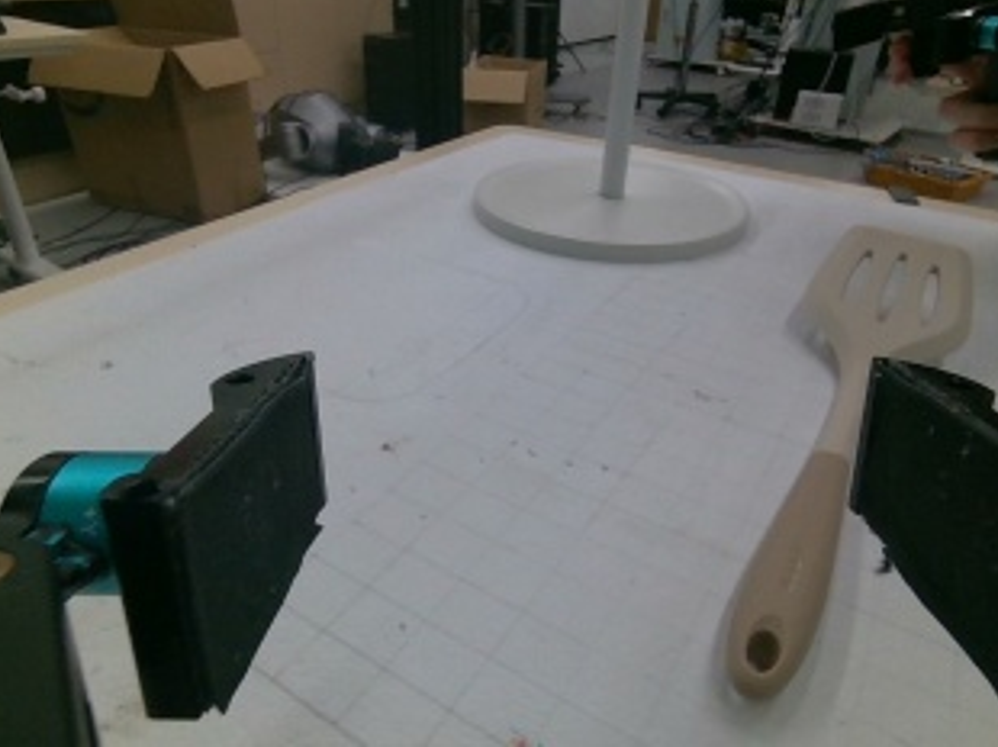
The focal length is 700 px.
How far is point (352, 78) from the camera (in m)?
3.263
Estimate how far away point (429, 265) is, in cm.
44.2
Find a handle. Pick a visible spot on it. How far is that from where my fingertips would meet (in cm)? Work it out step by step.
Where the fingertips would meet: at (578, 406), depth ~ 11.4 cm
Handle: at (787, 577), depth ~ 21.3 cm
Forward = object depth - fingertip depth = 21.3 - 11.4 = 9.9 cm
Right of the fingertips ~ 7.2 cm
Down from the fingertips ~ 5.9 cm
Total distance = sqrt(forward**2 + right**2 + down**2) = sqrt(9.9**2 + 7.2**2 + 5.9**2) = 13.6 cm
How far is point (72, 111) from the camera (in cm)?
215.1
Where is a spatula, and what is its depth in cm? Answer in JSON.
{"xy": [890, 288], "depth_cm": 39.9}
